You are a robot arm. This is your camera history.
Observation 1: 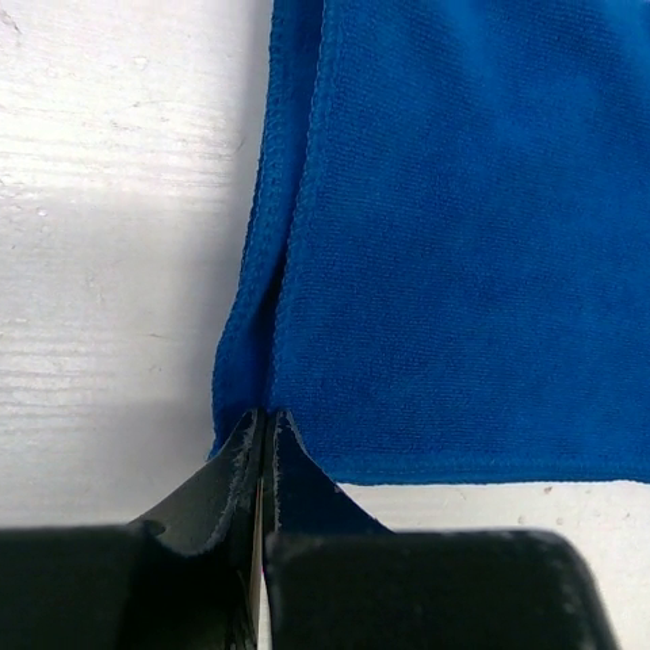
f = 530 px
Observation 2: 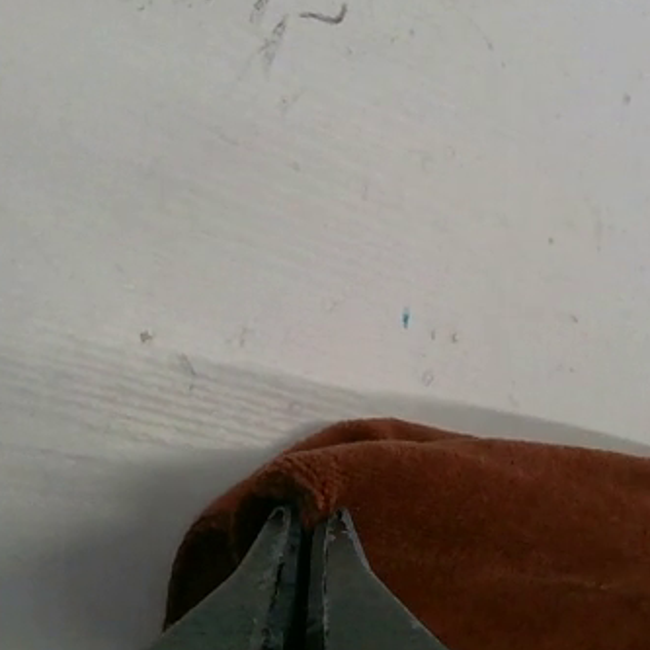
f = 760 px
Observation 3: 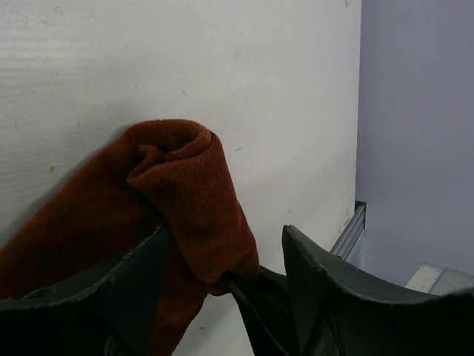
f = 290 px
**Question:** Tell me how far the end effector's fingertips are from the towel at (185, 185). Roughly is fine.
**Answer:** about 3 cm

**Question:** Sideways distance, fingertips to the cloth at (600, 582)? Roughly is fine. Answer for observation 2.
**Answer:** right: 8 cm

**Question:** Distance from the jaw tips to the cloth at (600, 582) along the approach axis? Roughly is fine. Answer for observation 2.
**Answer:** about 3 cm

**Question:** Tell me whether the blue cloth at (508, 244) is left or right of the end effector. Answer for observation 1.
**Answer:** right

